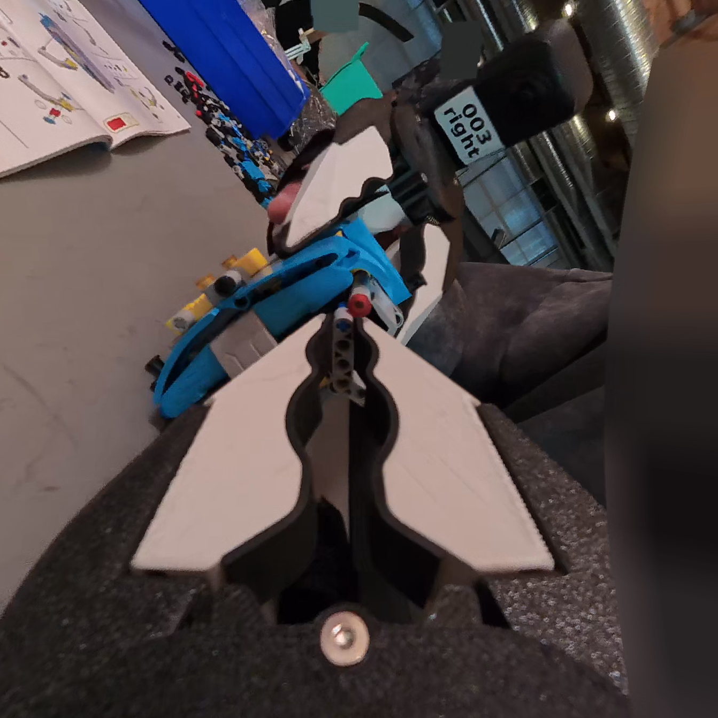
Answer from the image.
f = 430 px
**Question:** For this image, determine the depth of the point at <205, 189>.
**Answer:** 391 mm

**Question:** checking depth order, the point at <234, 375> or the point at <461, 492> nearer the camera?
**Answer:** The point at <461, 492>

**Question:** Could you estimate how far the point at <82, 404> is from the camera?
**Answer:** 165 mm

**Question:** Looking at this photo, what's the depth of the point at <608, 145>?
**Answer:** 4965 mm

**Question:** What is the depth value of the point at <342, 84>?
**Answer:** 1480 mm

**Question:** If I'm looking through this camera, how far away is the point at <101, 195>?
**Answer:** 251 mm

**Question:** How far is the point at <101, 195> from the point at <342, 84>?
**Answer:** 1496 mm

